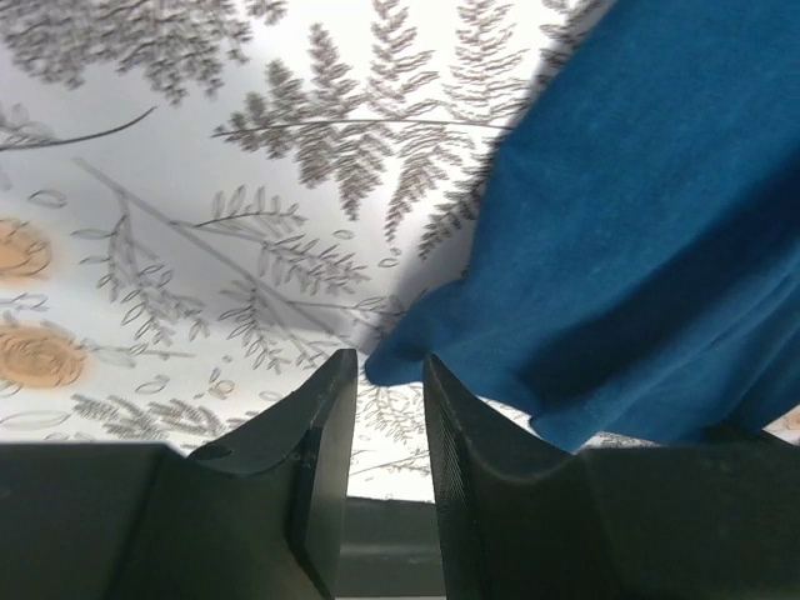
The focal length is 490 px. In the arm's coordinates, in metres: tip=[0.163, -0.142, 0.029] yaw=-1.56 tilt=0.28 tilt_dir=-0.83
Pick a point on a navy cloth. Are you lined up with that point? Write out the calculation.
Navy cloth: at (626, 299)
Where the gripper would land: (378, 336)
Error right in the image ≈ 0.078 m
Error up in the image ≈ 0.011 m
Image right, in the arm's axes = (cos(yaw), sin(yaw)) = (cos(-1.56), sin(-1.56)) = (0.011, -1.000)
Image up, in the arm's axes = (-sin(yaw), cos(yaw)) = (1.000, 0.011)
Move = error right · image right + error up · image up = 0.078 · (0.011, -1.000) + 0.011 · (1.000, 0.011) = (0.012, -0.078) m
New position = tip + move = (0.163, -0.142) + (0.012, -0.078) = (0.175, -0.220) m
Distance to move = √(0.012² + (-0.078)²) = 0.079 m
Lined up (within 0.02 m)? 0.079 ≥ 0.02, so no
